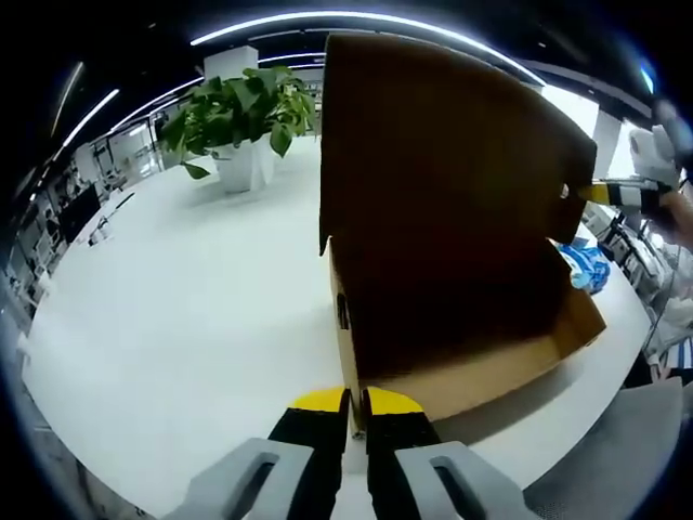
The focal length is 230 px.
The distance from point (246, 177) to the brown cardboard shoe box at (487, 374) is 56.1 cm.
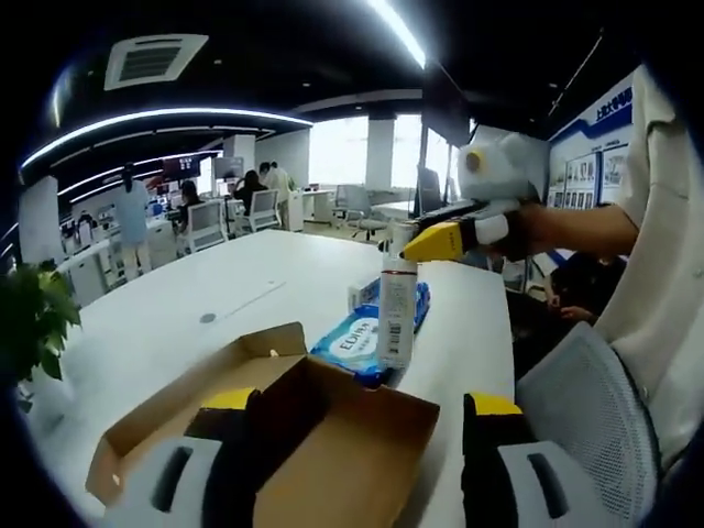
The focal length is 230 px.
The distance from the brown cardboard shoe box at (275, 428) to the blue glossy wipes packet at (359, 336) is 18.9 cm.
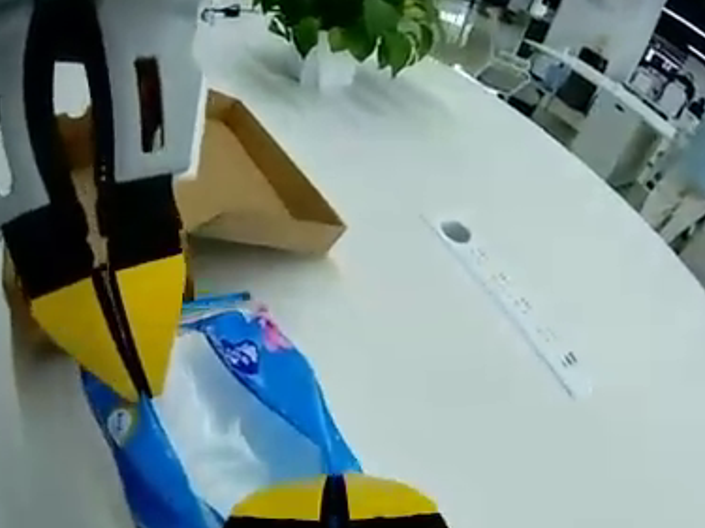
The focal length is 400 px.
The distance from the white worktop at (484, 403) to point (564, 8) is 572.4 cm.
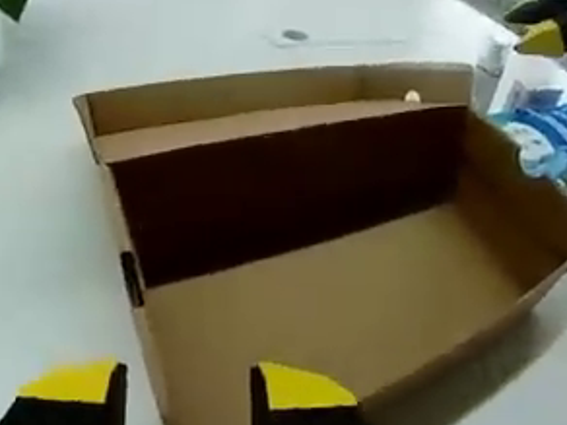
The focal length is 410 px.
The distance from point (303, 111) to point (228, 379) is 26.0 cm.
